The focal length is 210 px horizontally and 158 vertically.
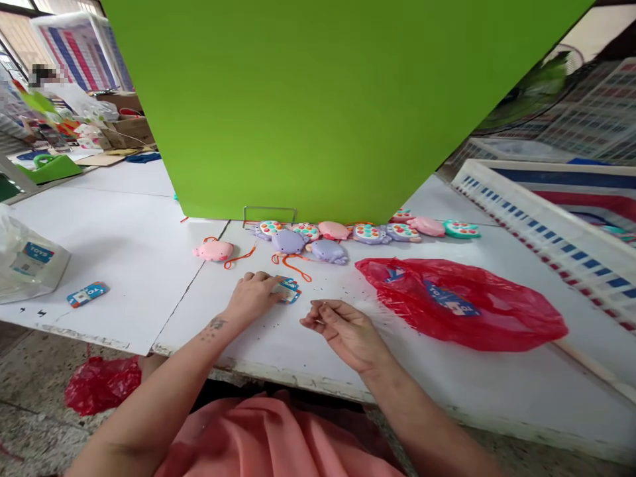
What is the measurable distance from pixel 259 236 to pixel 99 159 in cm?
112.1

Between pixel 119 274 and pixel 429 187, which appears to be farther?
pixel 429 187

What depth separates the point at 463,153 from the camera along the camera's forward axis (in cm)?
301.8

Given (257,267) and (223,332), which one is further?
(257,267)

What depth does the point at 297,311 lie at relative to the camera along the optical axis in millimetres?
409

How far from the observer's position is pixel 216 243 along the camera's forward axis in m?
0.456

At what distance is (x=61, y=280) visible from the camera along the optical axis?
0.305m

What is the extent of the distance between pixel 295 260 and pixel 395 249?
265 mm

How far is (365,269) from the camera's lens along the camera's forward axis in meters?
0.490

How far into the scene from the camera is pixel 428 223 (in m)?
0.717

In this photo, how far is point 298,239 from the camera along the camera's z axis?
531mm

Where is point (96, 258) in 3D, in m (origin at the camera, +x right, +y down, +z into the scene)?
(-0.539, 0.070, 0.368)

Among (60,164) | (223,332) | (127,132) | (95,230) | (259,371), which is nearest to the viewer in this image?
(223,332)

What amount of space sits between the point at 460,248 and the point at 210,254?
0.645 m

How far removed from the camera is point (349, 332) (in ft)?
1.005

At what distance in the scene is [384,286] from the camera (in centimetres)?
46.2

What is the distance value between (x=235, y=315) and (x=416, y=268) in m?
0.375

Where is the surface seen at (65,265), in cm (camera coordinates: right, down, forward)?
(-58.3, 8.8, 32.5)

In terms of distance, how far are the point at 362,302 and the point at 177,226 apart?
0.542m

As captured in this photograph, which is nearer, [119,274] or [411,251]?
[119,274]

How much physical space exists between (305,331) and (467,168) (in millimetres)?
1001

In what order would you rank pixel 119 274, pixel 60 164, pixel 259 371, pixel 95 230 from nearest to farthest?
pixel 259 371 < pixel 119 274 < pixel 95 230 < pixel 60 164

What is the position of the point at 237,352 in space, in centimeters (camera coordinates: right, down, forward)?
(-12.9, 25.0, 31.9)
